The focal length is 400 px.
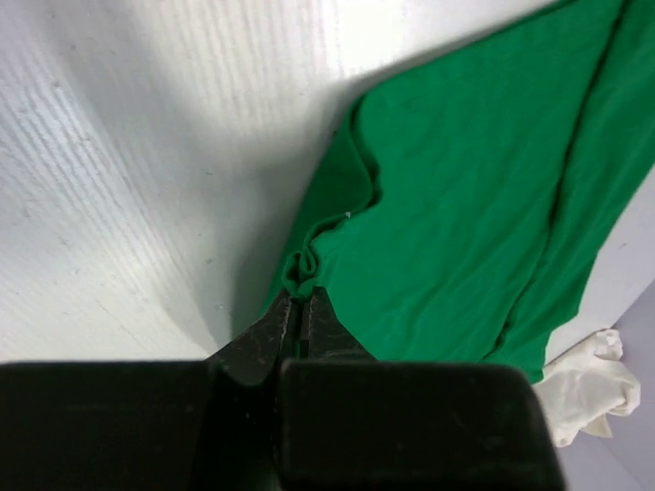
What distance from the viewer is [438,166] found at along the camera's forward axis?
208mm

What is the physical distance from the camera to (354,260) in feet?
0.755

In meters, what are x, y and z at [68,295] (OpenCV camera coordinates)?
(-0.105, 0.019, 0.166)

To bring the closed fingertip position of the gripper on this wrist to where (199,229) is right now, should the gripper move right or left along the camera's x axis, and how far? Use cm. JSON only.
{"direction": "left", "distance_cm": 4.7}

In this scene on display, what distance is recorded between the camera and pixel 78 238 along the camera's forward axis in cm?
15.1

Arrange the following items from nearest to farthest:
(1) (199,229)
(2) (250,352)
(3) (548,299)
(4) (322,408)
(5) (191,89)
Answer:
1. (4) (322,408)
2. (2) (250,352)
3. (5) (191,89)
4. (1) (199,229)
5. (3) (548,299)

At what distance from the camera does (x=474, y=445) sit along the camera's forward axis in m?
0.030

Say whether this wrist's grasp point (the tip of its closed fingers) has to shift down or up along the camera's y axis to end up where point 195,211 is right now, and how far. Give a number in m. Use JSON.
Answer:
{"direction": "up", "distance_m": 0.032}

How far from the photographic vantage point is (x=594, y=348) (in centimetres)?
66.7

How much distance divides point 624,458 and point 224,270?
3.404 ft

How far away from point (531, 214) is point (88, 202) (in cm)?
26.9

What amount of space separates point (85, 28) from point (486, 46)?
5.91 inches

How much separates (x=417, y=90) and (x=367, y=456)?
0.166m

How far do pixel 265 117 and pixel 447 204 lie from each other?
12.6cm

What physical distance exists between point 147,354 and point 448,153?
189 millimetres

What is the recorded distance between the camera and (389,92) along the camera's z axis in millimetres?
164

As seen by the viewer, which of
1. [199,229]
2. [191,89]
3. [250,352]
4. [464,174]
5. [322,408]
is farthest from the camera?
[464,174]

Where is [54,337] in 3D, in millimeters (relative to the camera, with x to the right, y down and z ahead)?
(-118, 39, 178)

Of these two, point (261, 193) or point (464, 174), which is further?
point (464, 174)

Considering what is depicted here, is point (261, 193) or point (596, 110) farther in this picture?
point (596, 110)

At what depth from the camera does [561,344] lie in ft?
2.022

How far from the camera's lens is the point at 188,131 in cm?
14.2

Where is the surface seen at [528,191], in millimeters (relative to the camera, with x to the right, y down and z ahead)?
(136, -37, 260)

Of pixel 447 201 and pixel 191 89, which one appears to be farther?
pixel 447 201

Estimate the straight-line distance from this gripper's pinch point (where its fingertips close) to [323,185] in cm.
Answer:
5.5

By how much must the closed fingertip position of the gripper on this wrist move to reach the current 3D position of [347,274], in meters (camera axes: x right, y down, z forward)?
(0.021, -0.002, 0.086)

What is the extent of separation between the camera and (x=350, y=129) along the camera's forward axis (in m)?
0.168
